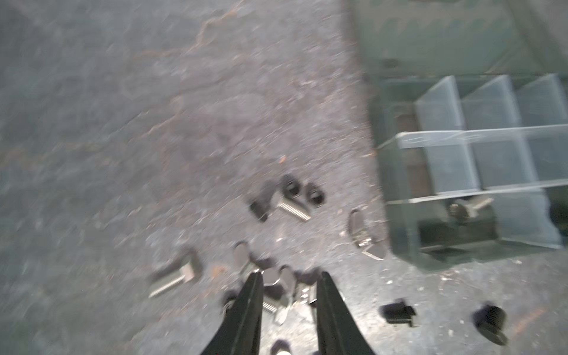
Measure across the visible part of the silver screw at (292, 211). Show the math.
Real size ~ 4.9 cm
Edges: (272, 197), (306, 221)
Apparent size = sqrt((306 - 272)**2 + (221 - 197)**2) = 42 px
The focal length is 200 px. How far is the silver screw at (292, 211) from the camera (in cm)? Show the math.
Depth = focal length * real size / apparent size = 200 * 4.9 / 42 = 23.3 cm
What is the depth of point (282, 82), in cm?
26.8
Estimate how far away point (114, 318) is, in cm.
20.1
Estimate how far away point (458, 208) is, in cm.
24.4
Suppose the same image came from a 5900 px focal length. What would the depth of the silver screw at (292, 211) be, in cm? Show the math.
Depth = focal length * real size / apparent size = 5900 * 4.9 / 42 = 688.3 cm
